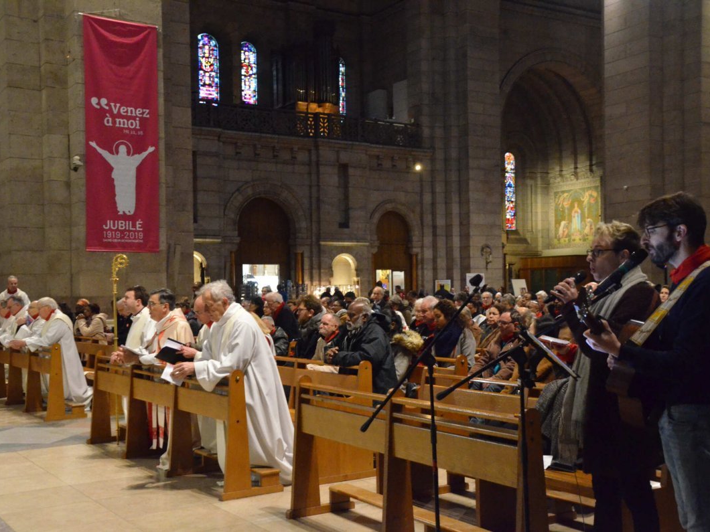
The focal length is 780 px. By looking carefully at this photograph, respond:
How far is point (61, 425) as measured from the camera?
9.41m

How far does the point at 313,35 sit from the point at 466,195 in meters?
7.08

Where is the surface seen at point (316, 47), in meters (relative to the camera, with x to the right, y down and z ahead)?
(-1.21, -6.86, 24.61)

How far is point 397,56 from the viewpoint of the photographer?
26762 mm

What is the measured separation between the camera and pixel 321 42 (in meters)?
24.5

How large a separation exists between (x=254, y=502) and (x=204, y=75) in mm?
21649

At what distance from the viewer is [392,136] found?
984 inches

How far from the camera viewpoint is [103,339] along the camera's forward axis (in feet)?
36.5

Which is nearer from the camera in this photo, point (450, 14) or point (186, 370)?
point (186, 370)

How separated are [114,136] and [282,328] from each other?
4370 millimetres

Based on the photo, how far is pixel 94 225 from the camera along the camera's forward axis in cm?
1185

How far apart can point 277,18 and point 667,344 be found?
2526cm

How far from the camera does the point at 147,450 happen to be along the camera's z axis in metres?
7.64

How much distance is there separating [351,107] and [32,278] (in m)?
16.8

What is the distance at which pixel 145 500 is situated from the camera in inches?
236

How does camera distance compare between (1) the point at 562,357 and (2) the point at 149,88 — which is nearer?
(1) the point at 562,357

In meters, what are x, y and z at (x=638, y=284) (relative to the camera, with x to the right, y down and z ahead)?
(1.30, 0.09, 3.59)

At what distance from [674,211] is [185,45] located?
15.6 meters

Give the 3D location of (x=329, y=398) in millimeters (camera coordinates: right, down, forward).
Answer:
(-177, 909, 5368)

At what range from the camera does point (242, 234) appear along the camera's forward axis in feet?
76.8

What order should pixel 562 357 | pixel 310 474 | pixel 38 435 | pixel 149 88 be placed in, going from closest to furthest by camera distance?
1. pixel 562 357
2. pixel 310 474
3. pixel 38 435
4. pixel 149 88

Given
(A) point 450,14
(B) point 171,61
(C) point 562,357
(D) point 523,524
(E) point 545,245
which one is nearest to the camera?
(D) point 523,524

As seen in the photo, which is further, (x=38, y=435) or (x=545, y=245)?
(x=545, y=245)
